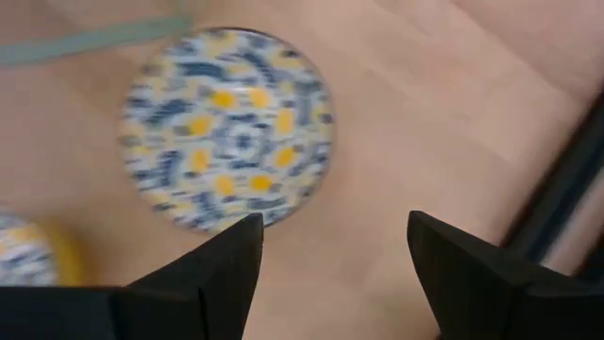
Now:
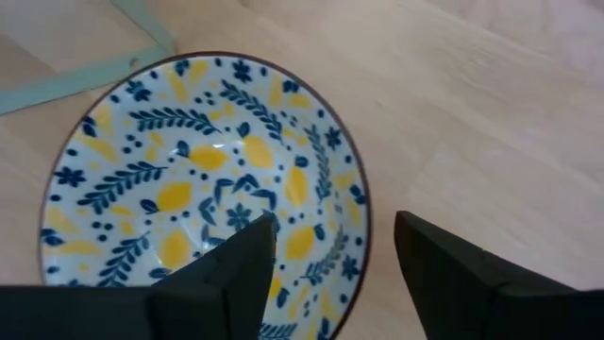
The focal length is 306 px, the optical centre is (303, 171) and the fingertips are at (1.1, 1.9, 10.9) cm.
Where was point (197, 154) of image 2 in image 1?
[219, 96]
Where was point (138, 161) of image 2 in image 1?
[180, 98]
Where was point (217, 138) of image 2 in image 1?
[233, 86]
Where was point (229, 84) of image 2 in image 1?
[247, 49]
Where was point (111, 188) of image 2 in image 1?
[161, 115]
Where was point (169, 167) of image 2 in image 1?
[199, 104]
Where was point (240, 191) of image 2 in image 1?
[246, 121]
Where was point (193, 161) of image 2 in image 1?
[216, 101]
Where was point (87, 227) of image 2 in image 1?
[145, 139]
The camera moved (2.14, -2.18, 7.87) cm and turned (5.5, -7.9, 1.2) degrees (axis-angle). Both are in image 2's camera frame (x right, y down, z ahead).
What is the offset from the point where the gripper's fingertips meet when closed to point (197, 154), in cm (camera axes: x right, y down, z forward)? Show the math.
Match in image 1: (219, 96)
Lens distortion: small
Without the rotation = (219, 96) rotated by (-5.5, 7.9, -1.2) degrees = (263, 129)
Parallax in x = 263 - 197 = 66 px
Pixels from centre = 263 - 303 = -40 px
Depth = (focal length * move right - pixels from centre * move ahead) / parallax = (306 * 2.14 - (-40) * 7.87) / 66 = (654.84 - (-314.8)) / 66 = 969.64 / 66 = 14.7 cm
Right of the camera = (x - centre x) * depth / focal length = (197 - 303) * 14.7 / 306 = -5.1 cm
Down from the camera = (y - centre y) * depth / focal length = (154 - 171) * 14.7 / 306 = -0.8 cm
From the fingertips = (right, down, depth) - fingertips = (-5.1, -0.8, 14.7) - (1.1, 1.9, 10.9) = (-6.2, -2.7, 3.8) cm
Would closing now pinch that exact spot? no
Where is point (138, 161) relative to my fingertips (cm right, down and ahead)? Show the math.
Match in image 1: (180, 98)
Lens distortion: small
Without the rotation = (180, 98) rotated by (-5.5, 7.9, -1.2) degrees = (227, 133)
Parallax in x = 227 - 138 = 89 px
Pixels from centre = 227 - 303 = -76 px
Depth = (focal length * move right - pixels from centre * move ahead) / parallax = (306 * 2.14 - (-76) * 7.87) / 89 = (654.84 - (-598.12)) / 89 = 1252.96 / 89 = 14.1 cm
Right of the camera = (x - centre x) * depth / focal length = (138 - 303) * 14.1 / 306 = -7.6 cm
Down from the camera = (y - centre y) * depth / focal length = (161 - 171) * 14.1 / 306 = -0.5 cm
From the fingertips = (right, down, depth) - fingertips = (-7.6, -0.5, 14.1) - (1.1, 1.9, 10.9) = (-8.7, -2.4, 3.2) cm
Would closing now pinch that exact spot? no
